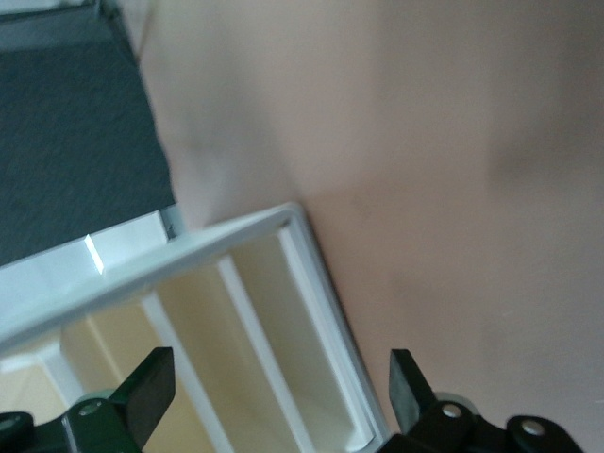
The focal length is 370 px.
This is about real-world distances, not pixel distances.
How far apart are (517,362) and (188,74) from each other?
451 mm

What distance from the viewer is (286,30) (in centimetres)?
27.7

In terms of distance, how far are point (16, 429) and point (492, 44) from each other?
22.3 centimetres

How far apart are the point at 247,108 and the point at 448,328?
0.27 meters

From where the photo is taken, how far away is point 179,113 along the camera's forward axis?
0.53 metres

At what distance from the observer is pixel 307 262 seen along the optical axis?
13.95 inches

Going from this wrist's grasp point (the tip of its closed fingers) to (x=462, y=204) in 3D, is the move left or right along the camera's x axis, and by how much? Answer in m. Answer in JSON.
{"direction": "right", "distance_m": 0.102}

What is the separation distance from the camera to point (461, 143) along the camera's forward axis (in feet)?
0.65

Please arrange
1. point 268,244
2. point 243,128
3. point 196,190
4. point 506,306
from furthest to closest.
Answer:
point 196,190
point 243,128
point 268,244
point 506,306

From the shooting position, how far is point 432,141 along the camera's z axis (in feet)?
0.69

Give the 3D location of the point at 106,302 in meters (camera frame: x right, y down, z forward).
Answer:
(-0.140, 0.051, 0.256)

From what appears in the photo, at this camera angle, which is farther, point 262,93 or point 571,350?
point 262,93

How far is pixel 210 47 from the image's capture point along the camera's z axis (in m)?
0.38

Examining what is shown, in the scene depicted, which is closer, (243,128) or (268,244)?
(268,244)

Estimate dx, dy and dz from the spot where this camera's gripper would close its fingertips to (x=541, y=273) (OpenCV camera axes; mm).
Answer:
(134, -40, 25)

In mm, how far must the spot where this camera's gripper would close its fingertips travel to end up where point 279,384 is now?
190

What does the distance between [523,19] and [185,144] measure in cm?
49.5

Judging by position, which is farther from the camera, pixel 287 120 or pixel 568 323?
pixel 287 120

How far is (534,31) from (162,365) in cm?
20.2

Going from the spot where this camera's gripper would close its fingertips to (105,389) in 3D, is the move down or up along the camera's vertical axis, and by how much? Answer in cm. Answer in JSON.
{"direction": "down", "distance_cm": 4.9}

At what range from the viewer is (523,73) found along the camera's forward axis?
161 mm

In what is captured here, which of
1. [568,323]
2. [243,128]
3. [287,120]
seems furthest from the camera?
[243,128]

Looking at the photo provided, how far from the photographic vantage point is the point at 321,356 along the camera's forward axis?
15.09 inches

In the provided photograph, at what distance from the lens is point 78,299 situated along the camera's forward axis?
256mm

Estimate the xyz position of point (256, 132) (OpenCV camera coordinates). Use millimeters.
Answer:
(-50, -100, 373)

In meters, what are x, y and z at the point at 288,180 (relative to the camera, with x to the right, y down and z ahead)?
(-0.016, -0.049, 0.359)

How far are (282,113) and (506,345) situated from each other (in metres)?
0.25
